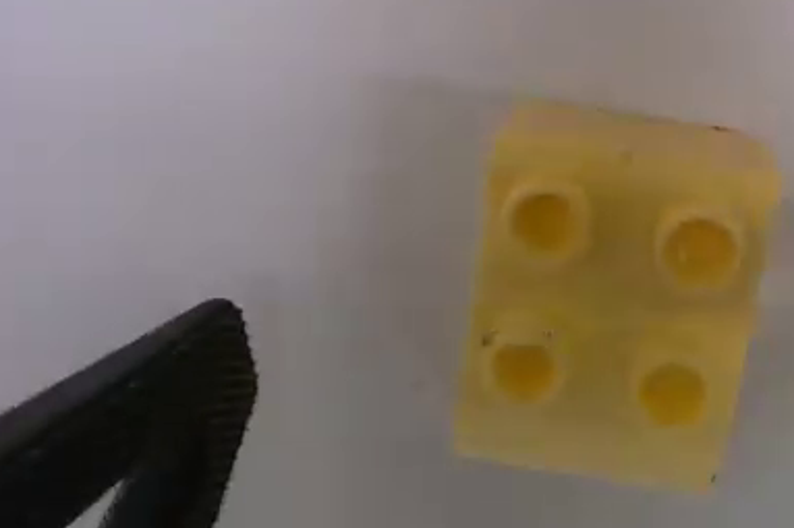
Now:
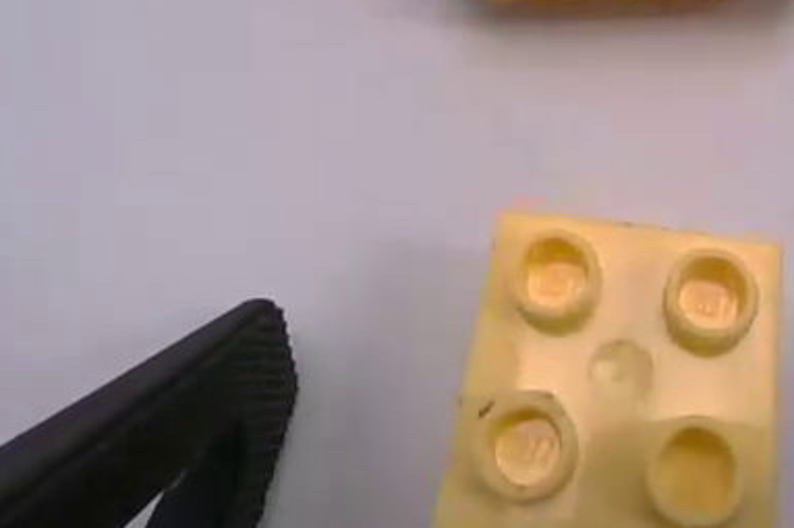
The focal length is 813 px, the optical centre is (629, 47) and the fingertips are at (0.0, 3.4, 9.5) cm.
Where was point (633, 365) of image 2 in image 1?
[627, 306]
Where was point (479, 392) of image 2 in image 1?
[481, 323]
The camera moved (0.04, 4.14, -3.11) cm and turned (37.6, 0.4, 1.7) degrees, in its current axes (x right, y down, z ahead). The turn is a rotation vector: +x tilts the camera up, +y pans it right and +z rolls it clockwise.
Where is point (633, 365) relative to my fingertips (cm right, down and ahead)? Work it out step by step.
In image 1: (627, 306)
Lens distortion: small
Corrected for the turn = (627, 306) rotated by (-37.6, -0.4, -1.7) degrees = (643, 1220)
Disparity in y = 1220 - 365 = 855 px
Pixels from centre = 1220 - 47 = 1173 px
Depth = (focal length * move down - pixels from centre * move ahead) / disparity = (813 * 4.14 - 1173 * (-3.11)) / 855 = (3365.82 - (-3648.03)) / 855 = 7013.85 / 855 = 8.2 cm
Right of the camera = (x - centre x) * depth / focal length = (633 - 629) * 8.2 / 813 = 0.0 cm
Down from the camera = (y - centre y) * depth / focal length = (365 - 47) * 8.2 / 813 = 3.2 cm
From the fingertips = (right, down, depth) - fingertips = (0.0, 3.2, 8.2) - (0.0, 3.4, 9.5) = (0.0, -0.2, -1.3) cm
Would the fingertips close on that exact spot? yes
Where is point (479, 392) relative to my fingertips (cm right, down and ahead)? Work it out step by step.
In image 1: (481, 323)
Lens distortion: small
Corrected for the turn = (481, 323) rotated by (-37.6, -0.4, -1.7) degrees = (393, 1281)
Disparity in y = 1281 - 392 = 889 px
Pixels from centre = 1281 - 47 = 1234 px
Depth = (focal length * move down - pixels from centre * move ahead) / disparity = (813 * 4.14 - 1234 * (-3.11)) / 889 = (3365.82 - (-3837.74)) / 889 = 7203.56 / 889 = 8.1 cm
Right of the camera = (x - centre x) * depth / focal length = (479 - 629) * 8.1 / 813 = -1.5 cm
Down from the camera = (y - centre y) * depth / focal length = (392 - 47) * 8.1 / 813 = 3.4 cm
From the fingertips = (right, down, depth) - fingertips = (-1.5, 3.4, 8.1) - (0.0, 3.4, 9.5) = (-1.5, 0.0, -1.4) cm
Would the fingertips close on that exact spot? yes
